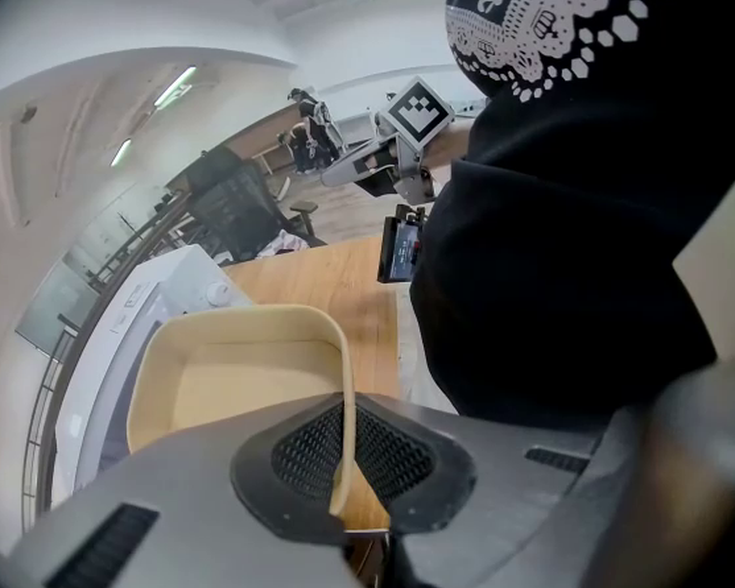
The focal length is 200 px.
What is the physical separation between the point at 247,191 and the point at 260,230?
0.269 meters

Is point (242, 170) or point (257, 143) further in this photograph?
point (257, 143)

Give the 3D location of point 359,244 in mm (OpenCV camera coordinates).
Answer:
(-22, -143, 563)

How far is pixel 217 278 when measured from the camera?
0.908 ft

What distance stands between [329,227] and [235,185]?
1.266 metres

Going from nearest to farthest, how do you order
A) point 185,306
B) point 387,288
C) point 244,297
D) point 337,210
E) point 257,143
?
1. point 185,306
2. point 244,297
3. point 387,288
4. point 337,210
5. point 257,143

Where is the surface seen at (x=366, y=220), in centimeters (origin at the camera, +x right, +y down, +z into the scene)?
(-0.7, -79.6, 209.1)

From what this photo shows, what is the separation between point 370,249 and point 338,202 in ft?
7.487

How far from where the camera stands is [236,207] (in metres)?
1.031

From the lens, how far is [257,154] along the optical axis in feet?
11.043

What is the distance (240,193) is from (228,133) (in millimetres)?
3757

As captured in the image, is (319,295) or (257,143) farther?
(257,143)

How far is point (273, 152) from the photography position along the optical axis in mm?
3531

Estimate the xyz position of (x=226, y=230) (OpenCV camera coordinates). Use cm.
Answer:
(-87.7, -41.0, 103.9)

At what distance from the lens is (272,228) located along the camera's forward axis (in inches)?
49.32

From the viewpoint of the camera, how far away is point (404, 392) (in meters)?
0.309

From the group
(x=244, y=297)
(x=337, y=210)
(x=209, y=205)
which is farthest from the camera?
(x=337, y=210)

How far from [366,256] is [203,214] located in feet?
3.590

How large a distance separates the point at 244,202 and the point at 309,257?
0.895 metres

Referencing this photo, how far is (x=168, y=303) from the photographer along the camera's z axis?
21.2 cm

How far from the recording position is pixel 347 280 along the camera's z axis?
48.6 cm

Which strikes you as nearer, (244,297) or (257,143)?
(244,297)

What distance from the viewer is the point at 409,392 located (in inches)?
12.19
